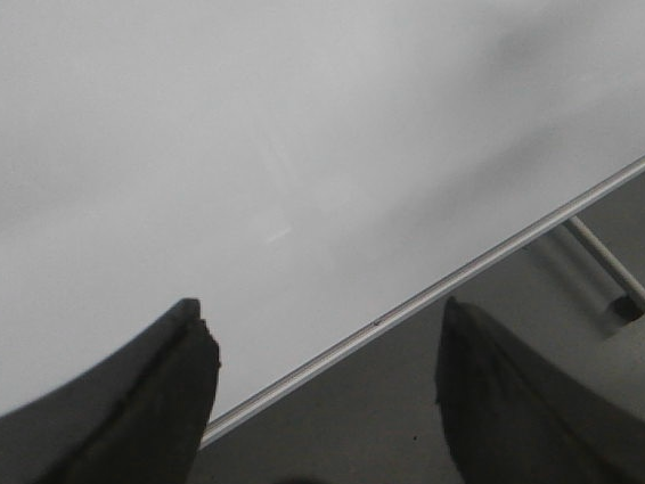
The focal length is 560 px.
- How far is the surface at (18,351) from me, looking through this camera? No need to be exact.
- 342 millimeters
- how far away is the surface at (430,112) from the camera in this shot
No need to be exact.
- 404 millimeters
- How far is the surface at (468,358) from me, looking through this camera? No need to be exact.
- 103 millimeters
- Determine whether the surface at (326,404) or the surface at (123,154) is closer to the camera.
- The surface at (123,154)
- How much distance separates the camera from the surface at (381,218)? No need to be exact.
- 427 millimeters
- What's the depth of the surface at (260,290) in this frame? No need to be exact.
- 405 millimeters
